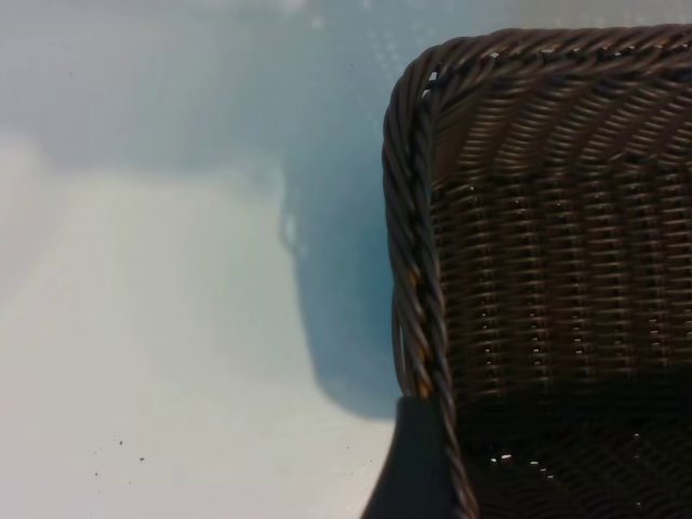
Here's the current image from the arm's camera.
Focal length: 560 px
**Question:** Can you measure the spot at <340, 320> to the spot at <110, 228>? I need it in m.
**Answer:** approx. 0.177 m

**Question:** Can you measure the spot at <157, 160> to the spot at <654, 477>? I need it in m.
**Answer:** approx. 0.407 m

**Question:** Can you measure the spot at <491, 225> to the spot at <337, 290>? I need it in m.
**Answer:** approx. 0.126 m

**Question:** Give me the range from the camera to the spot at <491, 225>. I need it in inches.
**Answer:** approx. 16.7 in

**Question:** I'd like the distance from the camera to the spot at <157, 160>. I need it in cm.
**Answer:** approx. 40.6 cm

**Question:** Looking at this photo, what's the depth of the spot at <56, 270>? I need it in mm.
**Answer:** approx. 385 mm

